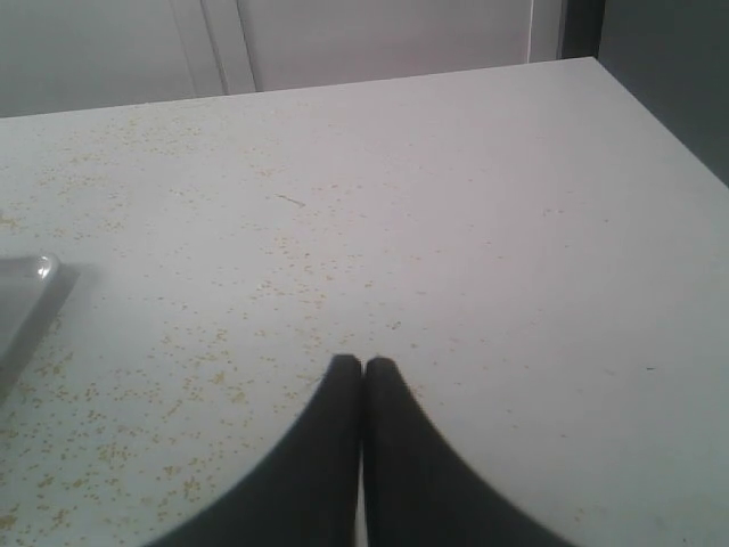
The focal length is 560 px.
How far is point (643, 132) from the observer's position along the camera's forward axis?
53.0cm

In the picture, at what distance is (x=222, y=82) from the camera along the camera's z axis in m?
0.849

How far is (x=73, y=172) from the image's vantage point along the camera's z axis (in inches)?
22.79

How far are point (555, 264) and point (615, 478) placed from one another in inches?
6.24

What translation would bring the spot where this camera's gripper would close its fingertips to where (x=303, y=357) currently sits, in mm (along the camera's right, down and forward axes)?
(-35, 33, 219)

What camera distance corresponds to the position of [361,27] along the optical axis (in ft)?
2.697

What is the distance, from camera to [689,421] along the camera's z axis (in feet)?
0.917

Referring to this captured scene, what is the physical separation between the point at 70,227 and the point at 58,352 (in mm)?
163

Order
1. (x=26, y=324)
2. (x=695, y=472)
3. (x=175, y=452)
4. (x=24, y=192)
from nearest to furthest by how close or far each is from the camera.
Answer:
(x=695, y=472), (x=175, y=452), (x=26, y=324), (x=24, y=192)

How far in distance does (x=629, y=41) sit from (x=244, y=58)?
51.5 cm

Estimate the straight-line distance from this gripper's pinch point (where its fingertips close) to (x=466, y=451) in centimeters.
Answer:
17.9

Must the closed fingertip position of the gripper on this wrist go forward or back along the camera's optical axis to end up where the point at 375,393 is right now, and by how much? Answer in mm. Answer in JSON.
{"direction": "back", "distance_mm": 22}

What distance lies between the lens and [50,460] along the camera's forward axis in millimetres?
297

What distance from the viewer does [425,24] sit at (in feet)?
2.698

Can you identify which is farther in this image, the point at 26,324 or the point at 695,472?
the point at 26,324

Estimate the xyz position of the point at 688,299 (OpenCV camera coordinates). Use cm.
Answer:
(20.0, 3.0, 34.8)

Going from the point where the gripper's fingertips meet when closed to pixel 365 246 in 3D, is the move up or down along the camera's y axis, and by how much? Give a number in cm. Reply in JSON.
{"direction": "up", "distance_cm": 3.4}

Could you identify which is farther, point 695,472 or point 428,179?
point 428,179

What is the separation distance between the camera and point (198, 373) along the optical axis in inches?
13.29

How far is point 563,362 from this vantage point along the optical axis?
0.317 metres

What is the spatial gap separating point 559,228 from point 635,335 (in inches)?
4.46

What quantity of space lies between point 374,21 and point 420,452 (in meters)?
0.821

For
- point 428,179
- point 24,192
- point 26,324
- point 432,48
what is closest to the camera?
point 26,324

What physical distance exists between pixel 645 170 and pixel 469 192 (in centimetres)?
14.8

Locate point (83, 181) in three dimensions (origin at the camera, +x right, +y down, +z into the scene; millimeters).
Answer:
(-276, -68, 559)

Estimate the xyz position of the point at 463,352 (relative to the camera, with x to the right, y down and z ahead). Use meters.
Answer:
(0.059, 0.060, 0.329)
